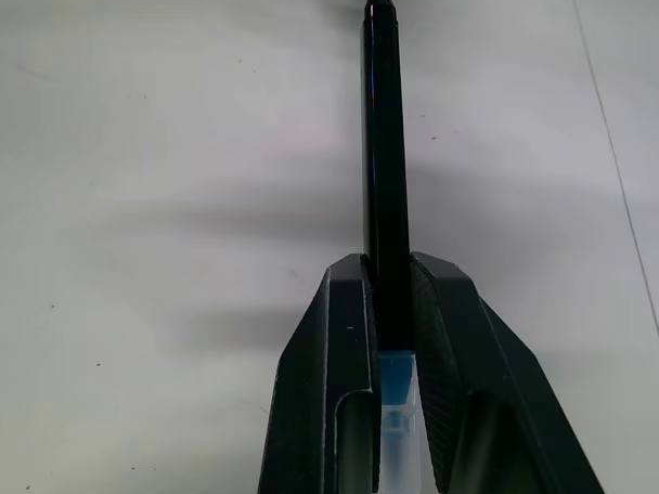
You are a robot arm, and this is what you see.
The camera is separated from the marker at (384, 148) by 100 mm.
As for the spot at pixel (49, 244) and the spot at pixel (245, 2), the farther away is the spot at pixel (245, 2).
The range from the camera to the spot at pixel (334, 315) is 70 mm.
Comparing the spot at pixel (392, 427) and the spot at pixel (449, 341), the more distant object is the spot at pixel (392, 427).
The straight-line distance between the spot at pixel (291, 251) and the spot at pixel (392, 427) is 83 mm.
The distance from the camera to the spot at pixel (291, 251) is 163 mm.
